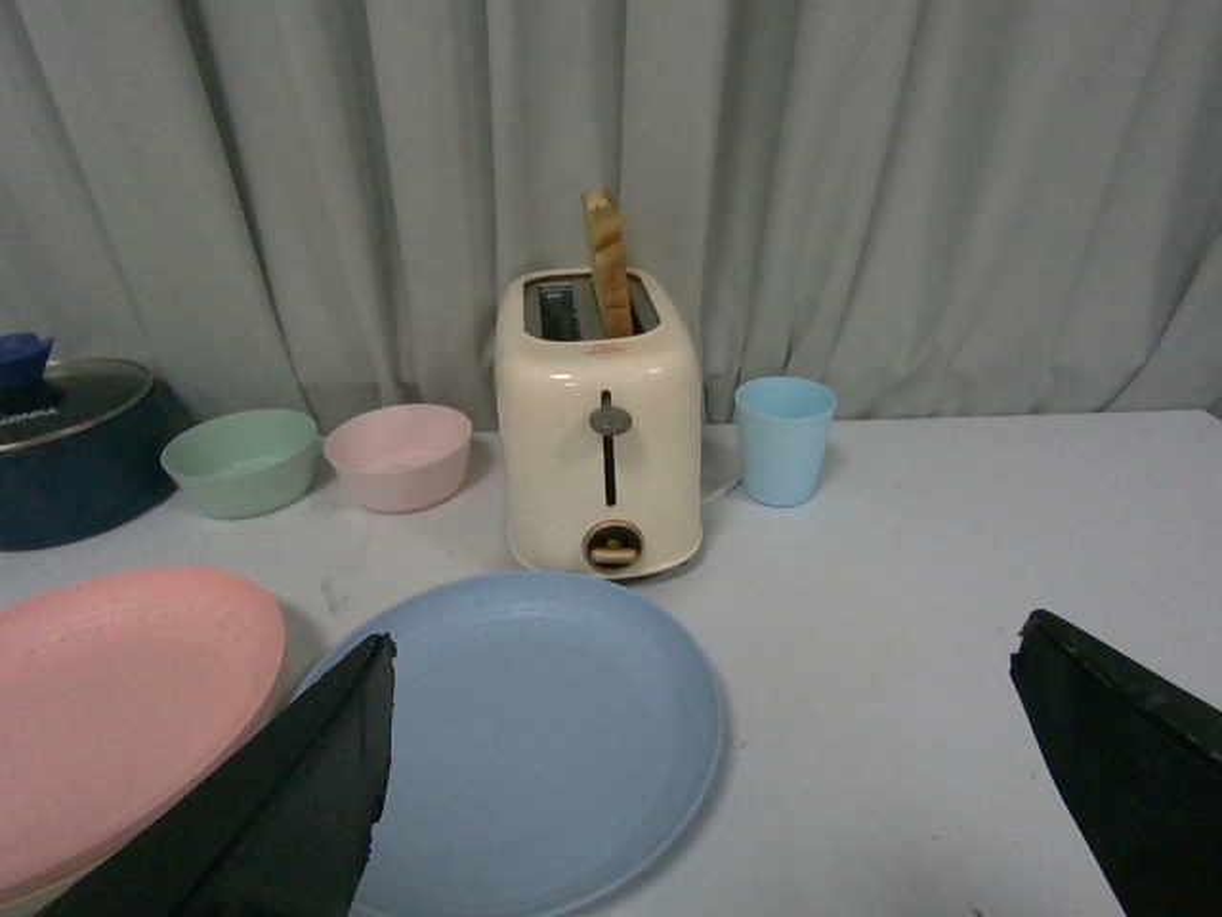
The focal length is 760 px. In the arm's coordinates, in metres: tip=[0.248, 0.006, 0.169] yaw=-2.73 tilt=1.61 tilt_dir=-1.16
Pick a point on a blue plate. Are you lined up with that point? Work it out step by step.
Blue plate: at (514, 738)
Spot straight below the gripper: below the picture
Error right in the picture ≈ -0.068 m
Error up in the picture ≈ 0.212 m
Picture right, in the arm's axes = (cos(yaw), sin(yaw)) = (cos(-2.73), sin(-2.73)) = (-0.916, -0.400)
Picture up, in the arm's axes = (-sin(yaw), cos(yaw)) = (0.400, -0.916)
Move = error right × picture right + error up × picture up = -0.068 × (-0.916, -0.400) + 0.212 × (0.400, -0.916) = (0.147, -0.167) m
Target = tip + move = (0.248, 0.006) + (0.147, -0.167) = (0.395, -0.161) m
Distance to move = √(0.147² + (-0.167)²) = 0.222 m
Lined up (within 0.02 m)? 0.222 ≥ 0.02, so no
